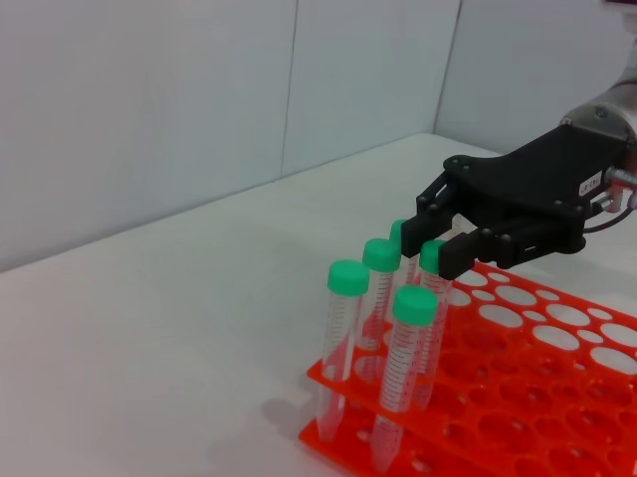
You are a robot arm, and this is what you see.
how far away is the point at (197, 427) from the camera in this shot
14.1 inches or so.
Give me the range from the camera to the green-capped tube at (430, 299).
It's about 11.4 inches away.
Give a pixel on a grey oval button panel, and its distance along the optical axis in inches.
There isn't a grey oval button panel in this view.
In this picture, how far from the camera is the point at (53, 28)?
17.6 inches from the camera.
